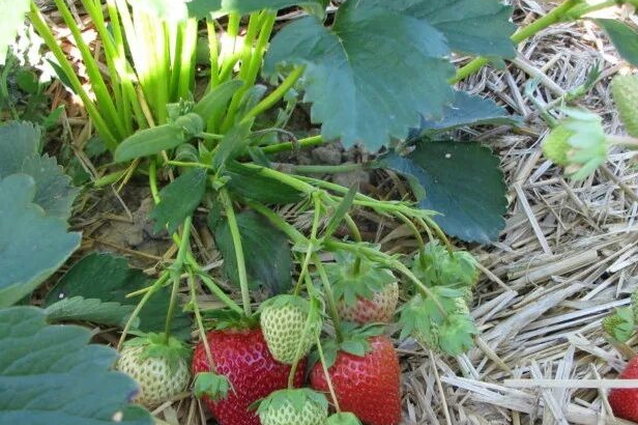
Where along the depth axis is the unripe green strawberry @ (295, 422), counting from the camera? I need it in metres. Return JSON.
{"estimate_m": 0.448}

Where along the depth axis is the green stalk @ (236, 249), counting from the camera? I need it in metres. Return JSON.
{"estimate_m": 0.482}

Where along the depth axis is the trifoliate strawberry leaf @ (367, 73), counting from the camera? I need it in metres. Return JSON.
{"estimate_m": 0.465}

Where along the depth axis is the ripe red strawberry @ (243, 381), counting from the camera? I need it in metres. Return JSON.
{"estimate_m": 0.468}

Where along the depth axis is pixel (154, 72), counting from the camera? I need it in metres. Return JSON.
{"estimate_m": 0.527}

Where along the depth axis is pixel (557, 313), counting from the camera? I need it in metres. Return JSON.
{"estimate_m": 0.539}

